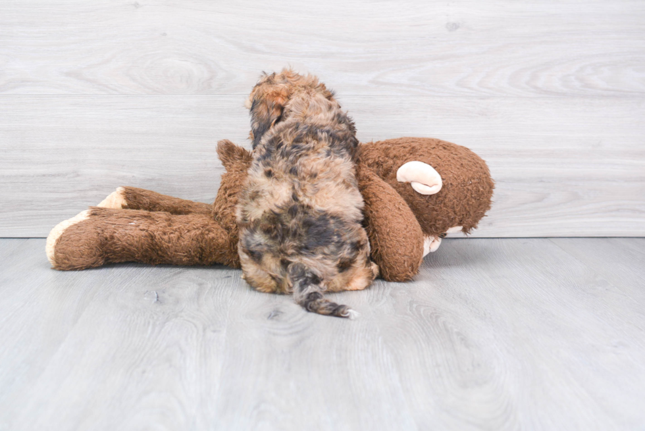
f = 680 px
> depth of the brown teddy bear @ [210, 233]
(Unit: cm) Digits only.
84
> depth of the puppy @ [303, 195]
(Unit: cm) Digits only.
76
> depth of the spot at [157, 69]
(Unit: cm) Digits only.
94
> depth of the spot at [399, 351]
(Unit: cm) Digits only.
66
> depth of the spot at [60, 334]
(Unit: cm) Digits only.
68
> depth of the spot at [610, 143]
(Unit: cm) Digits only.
101
